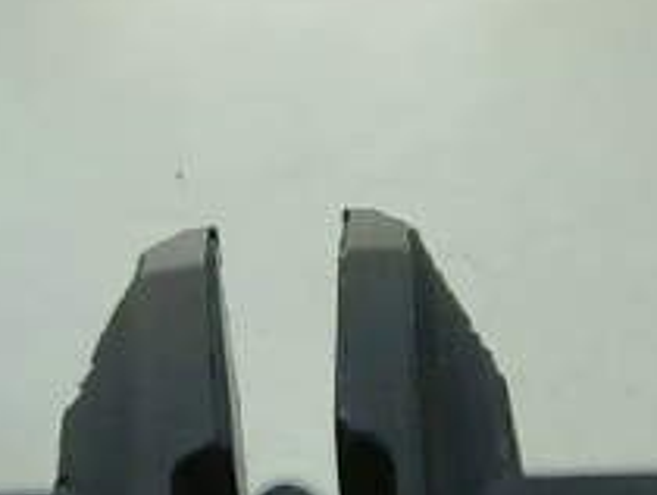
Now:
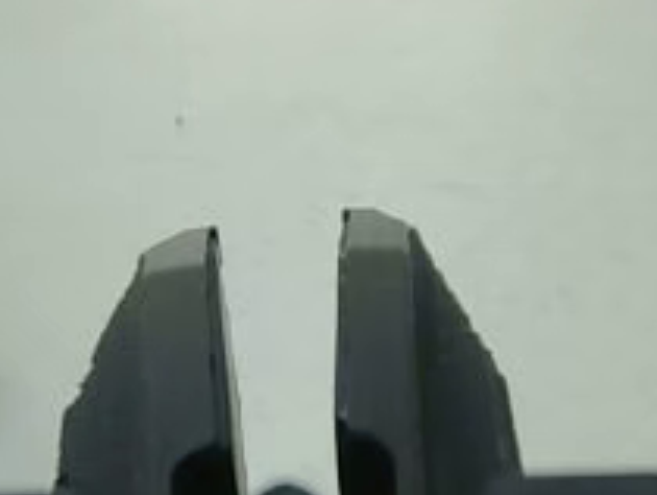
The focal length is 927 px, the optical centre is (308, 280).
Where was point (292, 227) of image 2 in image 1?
[298, 296]
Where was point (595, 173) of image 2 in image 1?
[602, 248]
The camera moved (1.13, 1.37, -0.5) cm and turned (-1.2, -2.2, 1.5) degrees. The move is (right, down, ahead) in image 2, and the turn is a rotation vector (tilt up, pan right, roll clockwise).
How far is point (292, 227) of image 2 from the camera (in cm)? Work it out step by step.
Match in image 1: (298, 296)
Lens distortion: small
With the camera's turn undone = (298, 296) rotated by (1.2, 2.2, -1.5) degrees = (334, 276)
Disparity in y = 276 − 227 = 49 px
Pixels from centre = 276 − 280 = -4 px
Depth = (focal length × move down − pixels from centre × move ahead) / disparity = (927 × 1.37 − (-4) × (-0.5)) / 49 = (1269.99 − 2) / 49 = 1267.99 / 49 = 25.9 cm
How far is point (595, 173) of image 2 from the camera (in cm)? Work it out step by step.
Match in image 1: (602, 248)
Lens distortion: small
With the camera's turn undone = (602, 248) rotated by (1.2, 2.2, -1.5) degrees = (641, 220)
Disparity in y = 220 − 173 = 47 px
Pixels from centre = 220 − 280 = -60 px
Depth = (focal length × move down − pixels from centre × move ahead) / disparity = (927 × 1.37 − (-60) × (-0.5)) / 47 = (1269.99 − 30) / 47 = 1239.99 / 47 = 26.4 cm
